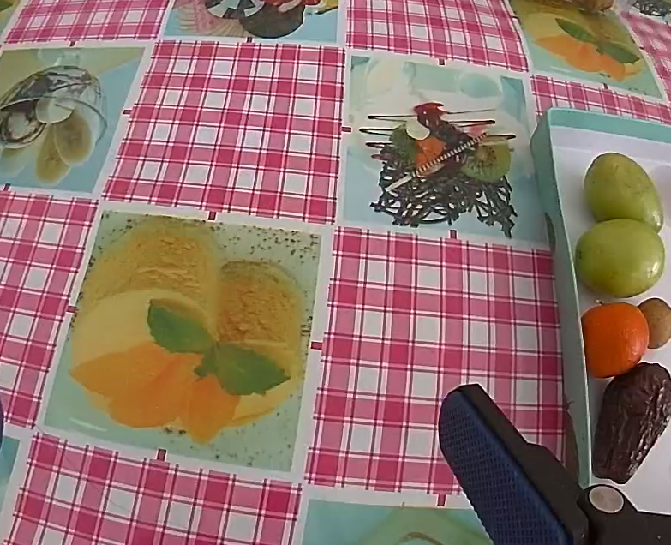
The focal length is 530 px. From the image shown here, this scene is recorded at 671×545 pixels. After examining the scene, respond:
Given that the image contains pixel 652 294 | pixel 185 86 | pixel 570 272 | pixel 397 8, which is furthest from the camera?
pixel 397 8

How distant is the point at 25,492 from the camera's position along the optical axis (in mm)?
193

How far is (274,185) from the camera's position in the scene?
273 mm

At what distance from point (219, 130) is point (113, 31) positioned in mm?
122

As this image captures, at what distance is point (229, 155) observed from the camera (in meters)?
0.278

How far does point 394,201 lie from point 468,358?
9.0cm

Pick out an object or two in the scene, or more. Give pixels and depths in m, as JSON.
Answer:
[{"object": "checked tablecloth", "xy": [235, 124], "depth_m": 0.287}]

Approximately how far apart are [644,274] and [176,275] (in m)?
0.235

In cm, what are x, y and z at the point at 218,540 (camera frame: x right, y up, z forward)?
(-4.4, -11.4, 19.9)

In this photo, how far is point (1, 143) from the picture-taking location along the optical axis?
0.882ft

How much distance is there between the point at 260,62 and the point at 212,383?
0.646ft

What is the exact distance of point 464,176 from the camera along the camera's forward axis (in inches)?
11.30

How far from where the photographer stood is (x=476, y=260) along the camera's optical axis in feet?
0.871

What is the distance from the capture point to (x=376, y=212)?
272 mm

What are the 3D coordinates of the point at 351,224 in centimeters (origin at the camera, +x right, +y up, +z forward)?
(0.8, 2.4, 26.8)

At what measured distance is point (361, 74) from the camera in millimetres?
307

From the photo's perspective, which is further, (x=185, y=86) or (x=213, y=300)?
(x=185, y=86)

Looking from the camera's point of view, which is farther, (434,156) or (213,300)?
(434,156)
